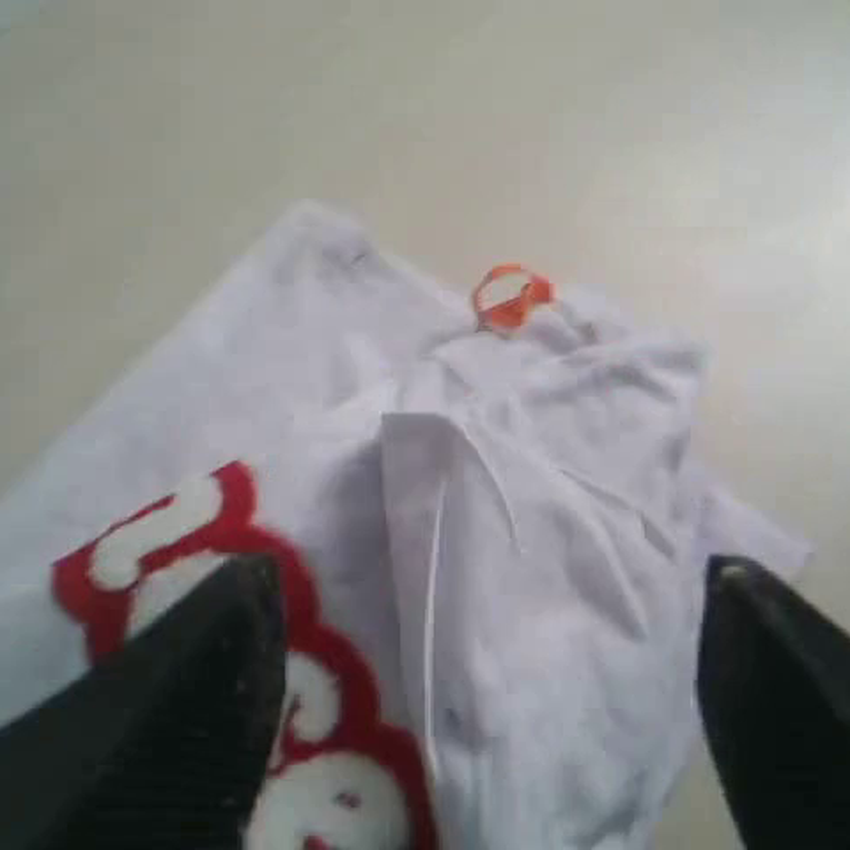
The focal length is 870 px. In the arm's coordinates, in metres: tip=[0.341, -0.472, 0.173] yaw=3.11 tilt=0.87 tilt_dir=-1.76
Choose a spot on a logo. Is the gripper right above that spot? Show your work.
Logo: pixel (139, 551)
Spot straight below the gripper: (389, 754)
Gap right in the picture ≈ -0.086 m
Gap up in the picture ≈ 0.060 m
Picture right, in the arm's axes = (cos(yaw), sin(yaw)) = (cos(3.11), sin(3.11)) = (-1.000, 0.032)
Picture up, in the arm's axes = (-sin(yaw), cos(yaw)) = (-0.032, -1.000)
Move = gap right × picture right + gap up × picture up = -0.086 × (-1.000, 0.032) + 0.060 × (-0.032, -1.000) = (0.084, -0.063) m
Goal = tip + move = (0.341, -0.472) + (0.084, -0.063) = (0.425, -0.535) m
Distance to move = √(0.084² + (-0.063)²) = 0.105 m
Lined up (within 0.02 m)? 0.105 ≥ 0.02, so no
